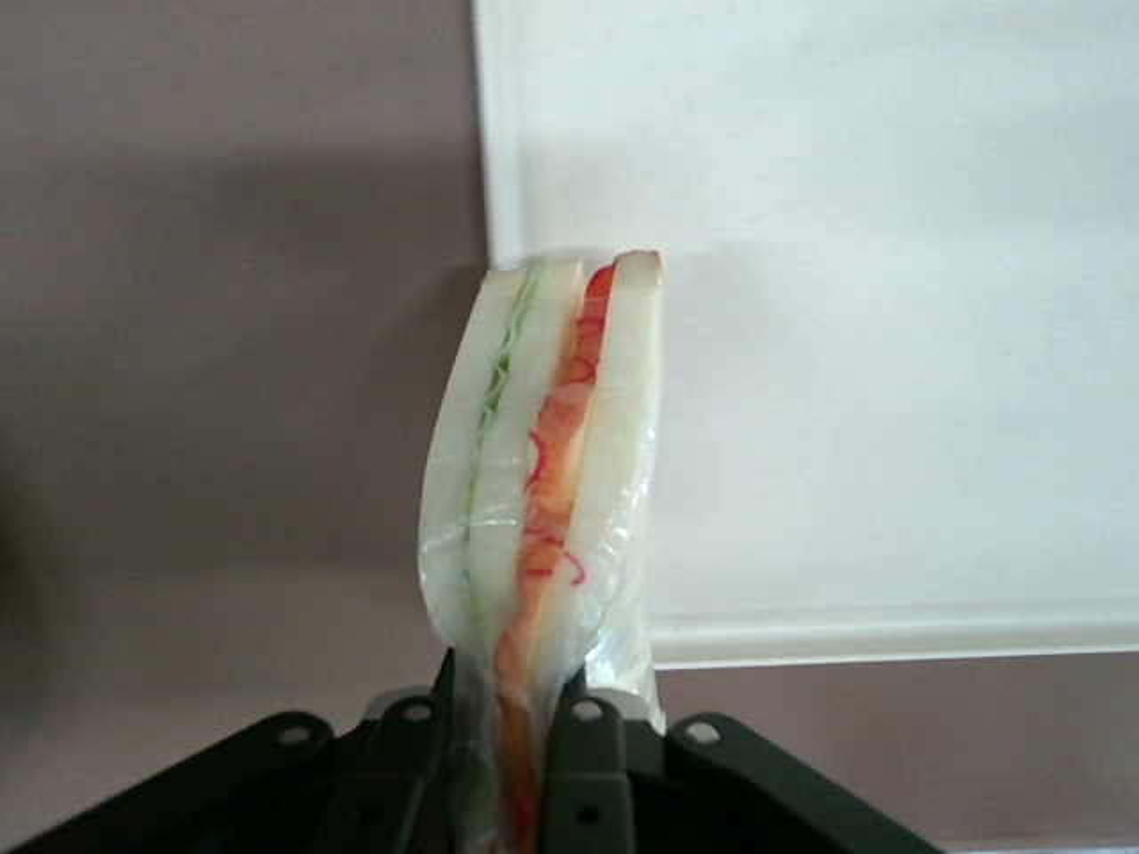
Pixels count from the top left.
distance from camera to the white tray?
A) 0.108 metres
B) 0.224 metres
B) 0.224 metres
